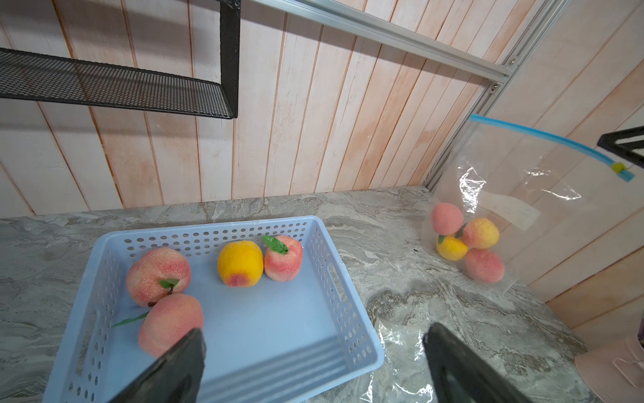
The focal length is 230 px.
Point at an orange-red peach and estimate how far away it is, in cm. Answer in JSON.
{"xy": [282, 266], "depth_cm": 37.7}
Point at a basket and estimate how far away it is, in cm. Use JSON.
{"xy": [291, 339], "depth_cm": 35.5}
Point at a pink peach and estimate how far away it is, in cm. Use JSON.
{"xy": [162, 263], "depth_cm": 31.1}
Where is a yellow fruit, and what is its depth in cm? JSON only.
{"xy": [240, 263], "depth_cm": 35.3}
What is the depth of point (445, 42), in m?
0.50
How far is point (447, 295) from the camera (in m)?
0.50
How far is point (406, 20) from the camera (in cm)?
44.1
